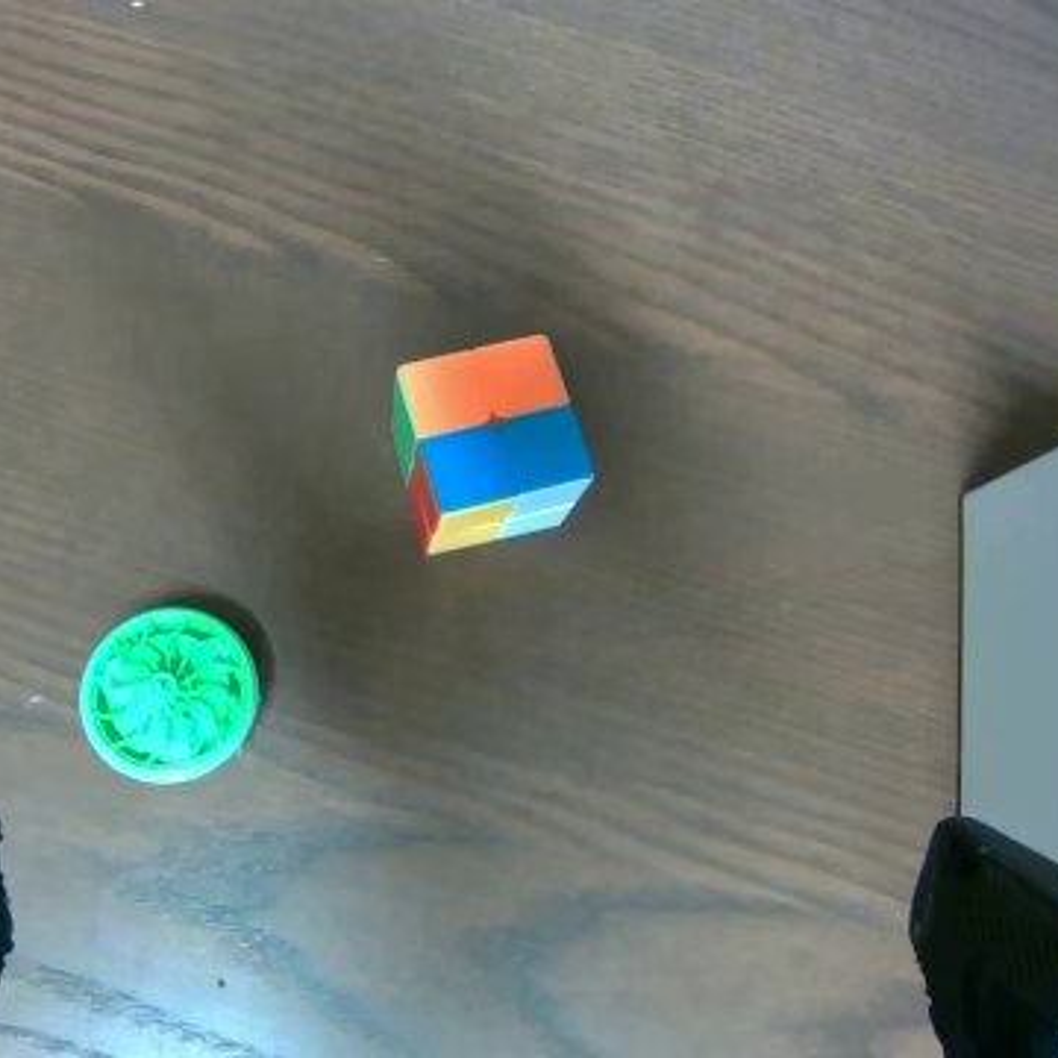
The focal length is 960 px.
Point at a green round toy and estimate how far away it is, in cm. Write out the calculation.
Location: (168, 680)
Opposite edges: (80, 696), (260, 696)
Size in pixels = 260 - 80 = 180 px
Real size ≈ 5.2 cm
Depth = focal length · real size / size in pixels = 960 · 5.2 / 180 = 27.7 cm
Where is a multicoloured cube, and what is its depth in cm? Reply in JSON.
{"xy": [489, 439], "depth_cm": 28.7}
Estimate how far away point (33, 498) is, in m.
0.32
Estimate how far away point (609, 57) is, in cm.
39.3
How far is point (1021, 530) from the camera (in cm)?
31.6
